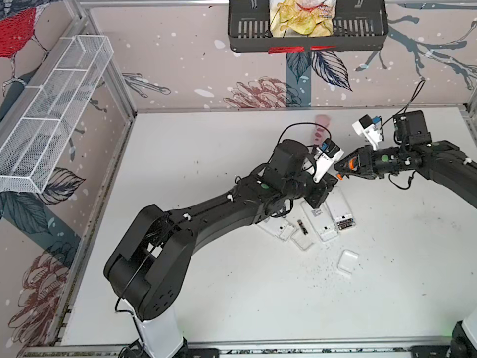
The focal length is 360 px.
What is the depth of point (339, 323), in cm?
82.1
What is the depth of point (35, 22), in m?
0.836
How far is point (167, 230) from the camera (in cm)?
50.7
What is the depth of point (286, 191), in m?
0.725
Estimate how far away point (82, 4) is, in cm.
94.7
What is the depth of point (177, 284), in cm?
49.4
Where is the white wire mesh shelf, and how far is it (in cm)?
(25, 156), 72.0 cm
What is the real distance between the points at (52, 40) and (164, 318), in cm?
74.0
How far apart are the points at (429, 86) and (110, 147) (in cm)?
108.8
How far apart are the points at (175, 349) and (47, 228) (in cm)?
46.3
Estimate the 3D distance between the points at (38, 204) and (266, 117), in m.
0.705
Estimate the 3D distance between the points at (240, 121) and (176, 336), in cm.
75.6
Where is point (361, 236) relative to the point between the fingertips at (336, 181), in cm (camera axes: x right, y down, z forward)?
7.6, 15.1, 7.1
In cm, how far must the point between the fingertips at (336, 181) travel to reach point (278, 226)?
20.5
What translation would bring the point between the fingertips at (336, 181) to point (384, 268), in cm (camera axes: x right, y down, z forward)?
12.4, 21.7, 2.9
